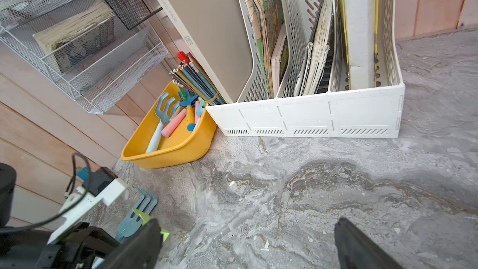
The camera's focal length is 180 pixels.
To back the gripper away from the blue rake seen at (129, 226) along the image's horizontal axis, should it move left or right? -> Right.
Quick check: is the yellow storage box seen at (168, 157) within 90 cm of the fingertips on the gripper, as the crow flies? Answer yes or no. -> Yes.
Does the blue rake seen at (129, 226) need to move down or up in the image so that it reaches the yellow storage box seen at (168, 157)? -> Up.
